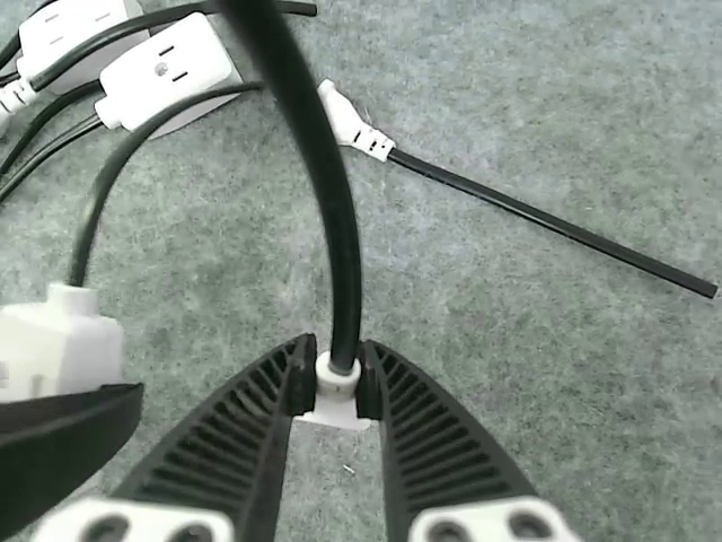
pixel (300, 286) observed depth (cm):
20.9
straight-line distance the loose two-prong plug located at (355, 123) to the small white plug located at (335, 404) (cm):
12.8
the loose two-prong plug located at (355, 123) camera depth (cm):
21.4
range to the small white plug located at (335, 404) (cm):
12.7
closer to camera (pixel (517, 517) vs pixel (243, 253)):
pixel (517, 517)
